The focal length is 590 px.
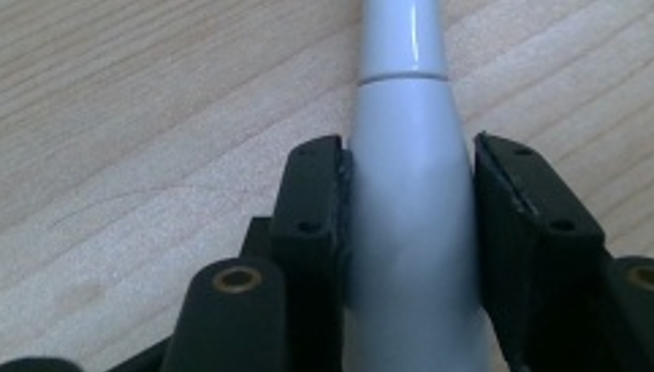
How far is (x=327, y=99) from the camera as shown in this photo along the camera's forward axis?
0.396 ft

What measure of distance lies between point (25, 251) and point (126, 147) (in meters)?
0.03

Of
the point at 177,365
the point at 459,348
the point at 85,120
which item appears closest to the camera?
the point at 177,365

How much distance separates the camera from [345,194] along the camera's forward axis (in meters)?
0.09

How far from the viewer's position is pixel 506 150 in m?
0.09

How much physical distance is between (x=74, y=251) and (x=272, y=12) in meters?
0.06

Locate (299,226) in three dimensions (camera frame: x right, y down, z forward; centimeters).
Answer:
(-0.3, 0.5, 7.5)

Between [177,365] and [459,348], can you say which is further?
[459,348]

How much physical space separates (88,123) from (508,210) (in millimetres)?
85

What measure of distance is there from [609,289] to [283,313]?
0.123ft

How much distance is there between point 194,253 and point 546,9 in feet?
0.29

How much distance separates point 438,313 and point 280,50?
6.5 centimetres

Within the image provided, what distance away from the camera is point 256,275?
0.233ft

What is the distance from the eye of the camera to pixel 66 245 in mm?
118

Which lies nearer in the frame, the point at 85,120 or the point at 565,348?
the point at 565,348

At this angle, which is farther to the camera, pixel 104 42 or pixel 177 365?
pixel 104 42

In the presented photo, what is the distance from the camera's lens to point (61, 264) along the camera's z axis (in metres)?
0.12

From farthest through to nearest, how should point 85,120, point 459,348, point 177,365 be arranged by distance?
point 85,120 → point 459,348 → point 177,365

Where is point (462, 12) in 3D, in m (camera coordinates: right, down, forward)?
(0.029, -0.037, 0.122)

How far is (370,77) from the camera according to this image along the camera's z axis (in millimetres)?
92

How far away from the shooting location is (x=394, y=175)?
87mm

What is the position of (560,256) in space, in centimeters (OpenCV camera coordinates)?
(2.8, 0.8, 7.1)

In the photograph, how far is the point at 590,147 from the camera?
0.12m
